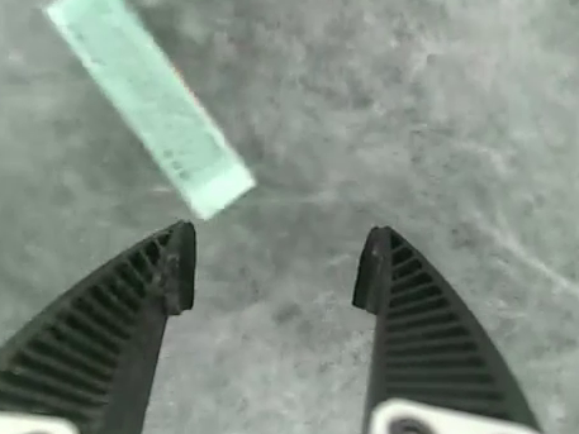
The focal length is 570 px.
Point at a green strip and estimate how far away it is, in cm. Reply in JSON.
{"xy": [93, 18], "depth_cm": 13.9}
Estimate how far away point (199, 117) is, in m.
0.142
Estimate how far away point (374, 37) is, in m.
0.138
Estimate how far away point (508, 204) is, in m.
0.143
